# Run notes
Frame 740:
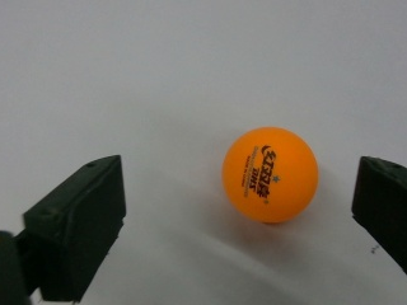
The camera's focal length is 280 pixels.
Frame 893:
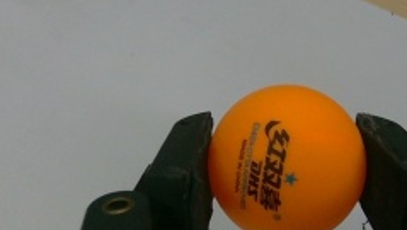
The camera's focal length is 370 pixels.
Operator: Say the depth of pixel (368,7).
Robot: The photo places pixel (368,7) at a depth of 37.9 cm.
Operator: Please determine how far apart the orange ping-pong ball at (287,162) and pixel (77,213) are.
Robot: A straight line from the orange ping-pong ball at (287,162) to pixel (77,213) would be 21.2 cm long.
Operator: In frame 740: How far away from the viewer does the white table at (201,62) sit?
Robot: The range from the camera to the white table at (201,62) is 17.7 cm.
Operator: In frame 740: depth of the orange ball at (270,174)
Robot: The distance between the camera and the orange ball at (270,174) comes out to 9.8 cm.
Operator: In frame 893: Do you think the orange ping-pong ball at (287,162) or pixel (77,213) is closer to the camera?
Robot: Between the orange ping-pong ball at (287,162) and pixel (77,213), the one closer to the camera is the orange ping-pong ball at (287,162).
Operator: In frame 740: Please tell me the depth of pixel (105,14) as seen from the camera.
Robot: Pixel (105,14) appears at a camera distance of 19.7 cm.
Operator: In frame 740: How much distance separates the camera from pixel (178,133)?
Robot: Relative to the camera, pixel (178,133) sits at a depth of 15.3 cm.
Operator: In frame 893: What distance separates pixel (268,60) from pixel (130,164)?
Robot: Straight-line distance, pixel (268,60) to pixel (130,164): 15.0 cm.
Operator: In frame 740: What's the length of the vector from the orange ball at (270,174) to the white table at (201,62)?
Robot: The orange ball at (270,174) and the white table at (201,62) sit about 10.6 cm from each other.
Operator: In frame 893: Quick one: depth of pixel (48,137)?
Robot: Pixel (48,137) is at a depth of 28.0 cm.
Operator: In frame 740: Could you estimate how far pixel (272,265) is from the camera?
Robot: The photo places pixel (272,265) at a depth of 12.2 cm.
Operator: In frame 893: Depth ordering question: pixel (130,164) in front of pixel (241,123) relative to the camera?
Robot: no
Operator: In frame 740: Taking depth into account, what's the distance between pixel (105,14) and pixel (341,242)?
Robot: The estimated distance from pixel (341,242) to pixel (105,14) is 20.7 cm.
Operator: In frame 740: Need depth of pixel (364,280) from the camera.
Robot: Measured from the camera, pixel (364,280) is 11.9 cm away.
